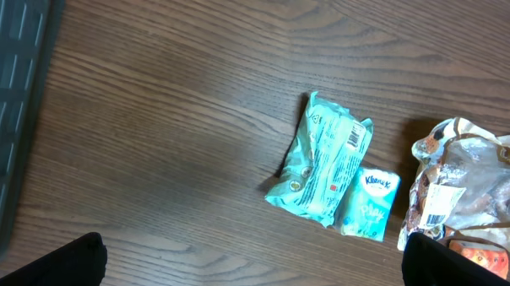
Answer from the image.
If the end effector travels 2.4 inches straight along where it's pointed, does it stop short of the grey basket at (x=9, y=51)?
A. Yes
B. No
A.
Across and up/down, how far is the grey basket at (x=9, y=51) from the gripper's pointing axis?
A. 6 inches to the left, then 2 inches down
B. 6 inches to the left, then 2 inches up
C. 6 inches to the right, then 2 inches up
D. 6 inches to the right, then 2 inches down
B.
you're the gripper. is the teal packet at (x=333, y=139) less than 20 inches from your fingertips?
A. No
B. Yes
B.
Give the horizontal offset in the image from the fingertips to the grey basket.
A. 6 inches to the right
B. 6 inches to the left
B.
